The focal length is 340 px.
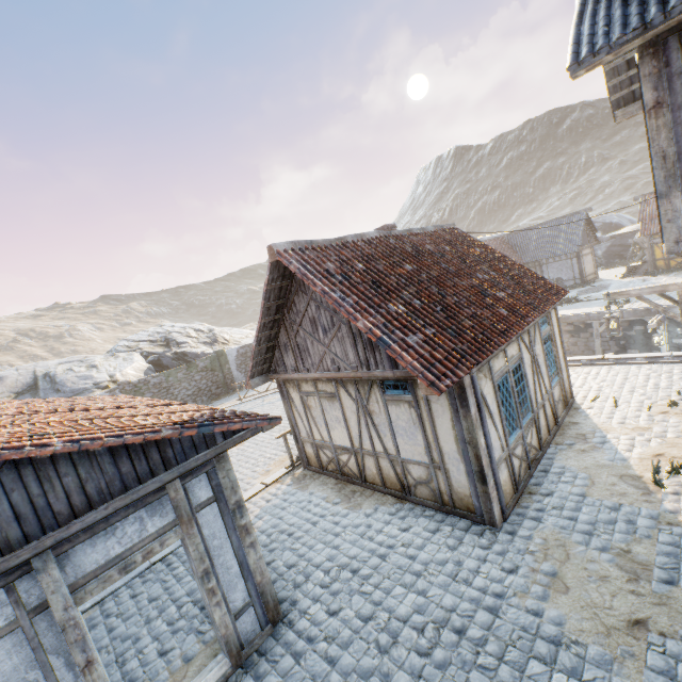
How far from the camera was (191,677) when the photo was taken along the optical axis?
498 centimetres

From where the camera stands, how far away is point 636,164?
79.9 meters

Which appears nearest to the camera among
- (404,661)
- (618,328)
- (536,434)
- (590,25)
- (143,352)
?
(404,661)

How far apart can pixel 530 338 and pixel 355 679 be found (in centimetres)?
701

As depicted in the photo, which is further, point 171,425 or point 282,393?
point 282,393

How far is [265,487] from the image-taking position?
32.1 ft

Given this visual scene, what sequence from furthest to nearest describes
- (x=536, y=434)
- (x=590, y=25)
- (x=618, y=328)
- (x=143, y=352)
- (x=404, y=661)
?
(x=143, y=352) → (x=618, y=328) → (x=536, y=434) → (x=590, y=25) → (x=404, y=661)

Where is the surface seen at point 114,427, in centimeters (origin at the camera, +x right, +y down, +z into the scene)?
(-311, 119, 468)

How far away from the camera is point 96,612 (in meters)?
6.80

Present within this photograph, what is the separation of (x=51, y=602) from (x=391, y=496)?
6013 millimetres

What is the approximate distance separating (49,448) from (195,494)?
186 cm

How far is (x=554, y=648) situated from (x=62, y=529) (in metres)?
5.86

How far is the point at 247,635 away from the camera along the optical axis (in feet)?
16.7

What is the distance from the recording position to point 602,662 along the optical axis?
385 cm

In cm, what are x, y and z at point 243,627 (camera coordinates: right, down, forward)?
(-145, 425, 507)

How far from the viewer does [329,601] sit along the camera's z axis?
5.59m

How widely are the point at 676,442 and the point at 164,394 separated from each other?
24030 millimetres

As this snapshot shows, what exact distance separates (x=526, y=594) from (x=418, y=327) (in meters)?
4.23

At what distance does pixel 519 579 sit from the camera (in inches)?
200

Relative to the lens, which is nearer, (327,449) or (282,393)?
(327,449)

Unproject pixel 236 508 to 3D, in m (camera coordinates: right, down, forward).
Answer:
(-1.58, 2.53, 5.15)

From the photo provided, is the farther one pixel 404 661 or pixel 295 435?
pixel 295 435

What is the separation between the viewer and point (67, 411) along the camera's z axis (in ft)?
23.7
